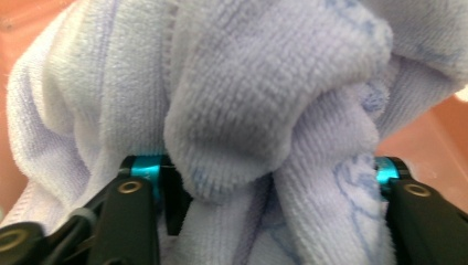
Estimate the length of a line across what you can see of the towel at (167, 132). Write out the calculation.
True span ≈ 15.0 cm
Endpoints: (9, 132), (390, 132)
Apparent span = 390 - 9 = 381 px
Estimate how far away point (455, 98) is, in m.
0.118
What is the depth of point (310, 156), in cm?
6.2
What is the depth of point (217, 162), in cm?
6.4
